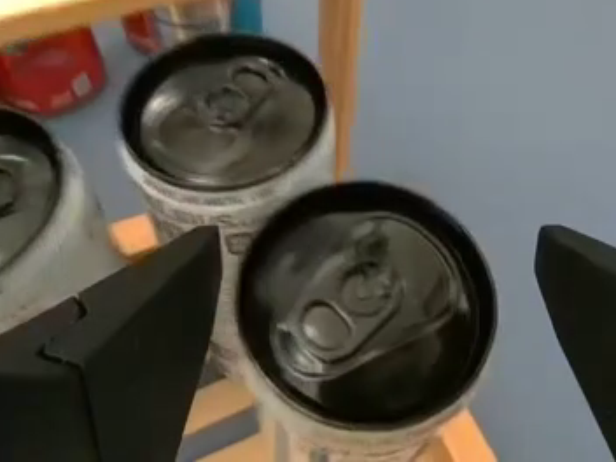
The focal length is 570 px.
**How far must the end effector move forward until its tips are level with the canned beverage at (226, 118)?**
Close to 38 millimeters.

**So if I just push forward from here, do I pass within 20 millimeters of the canned beverage at (226, 118)?**
no

**Is the dark-topped silver can at (366, 296) less than 21 millimeters away from the gripper tips or not?**
yes

